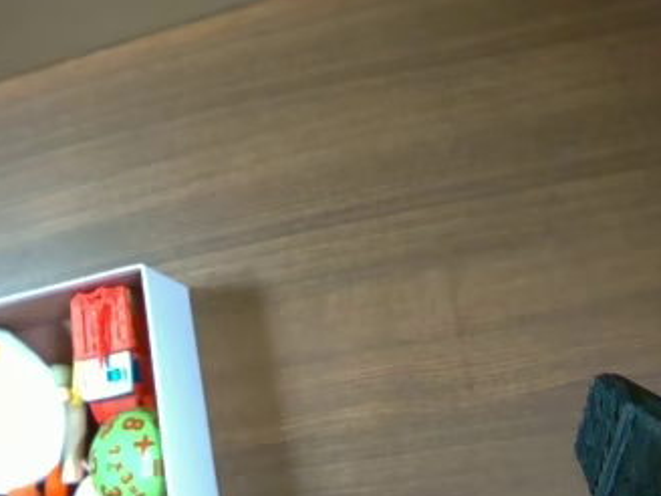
The green ball: left or right of the hand?
=> Left
How far does the arm still need to advance before the fingertips are even with the green ball? Use meters.
=> ~0.223 m
Vertically, in the gripper's view, how far is the green ball from the jaws' center line? Use meters.
=> Down 0.272 m
